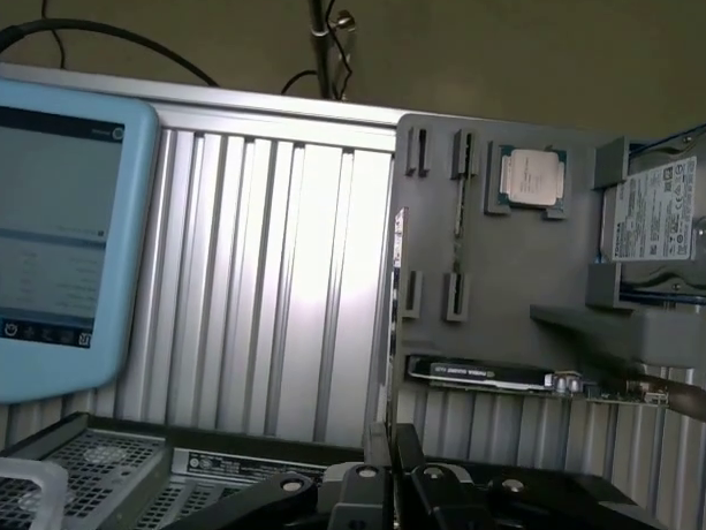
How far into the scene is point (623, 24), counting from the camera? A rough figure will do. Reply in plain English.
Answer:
Point (623, 24) has a depth from the camera of 128 centimeters.
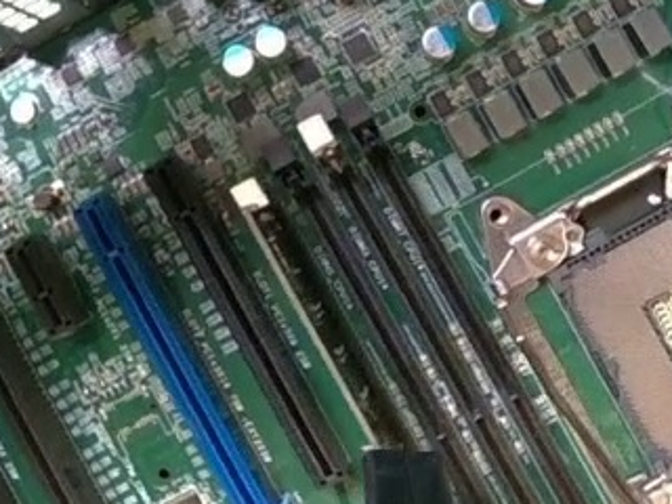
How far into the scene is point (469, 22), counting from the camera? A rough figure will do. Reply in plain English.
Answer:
Point (469, 22) has a depth from the camera of 20 centimeters.
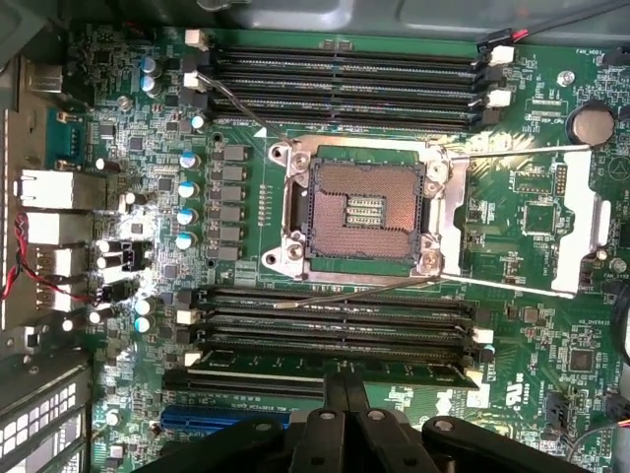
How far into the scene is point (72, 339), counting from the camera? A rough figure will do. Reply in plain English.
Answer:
Point (72, 339) has a depth from the camera of 21 centimeters.
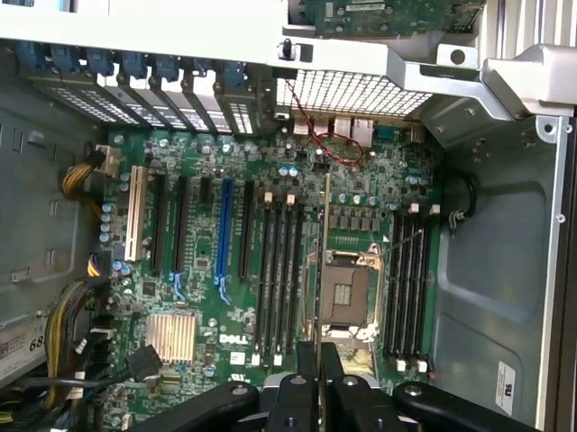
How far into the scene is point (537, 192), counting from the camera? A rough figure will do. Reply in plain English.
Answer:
Point (537, 192) has a depth from the camera of 22 centimeters.
